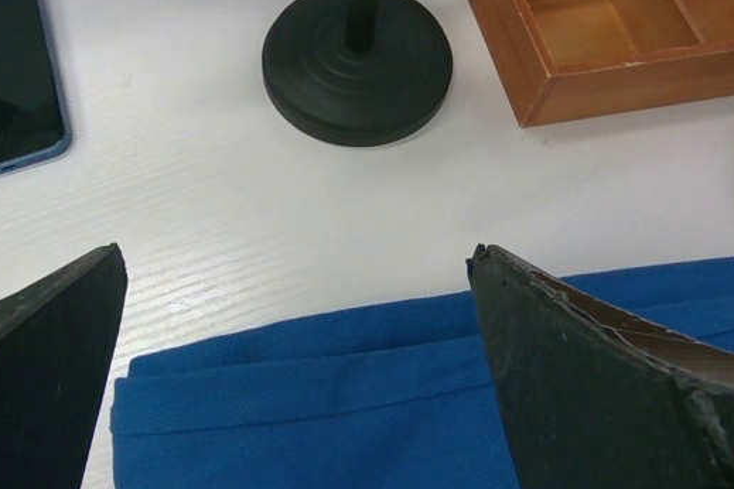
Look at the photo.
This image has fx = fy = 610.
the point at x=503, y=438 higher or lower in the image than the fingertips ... lower
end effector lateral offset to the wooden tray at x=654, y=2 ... 0.20 m to the right
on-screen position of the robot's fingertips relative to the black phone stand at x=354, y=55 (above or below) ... below
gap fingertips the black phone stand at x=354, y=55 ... 0.23 m
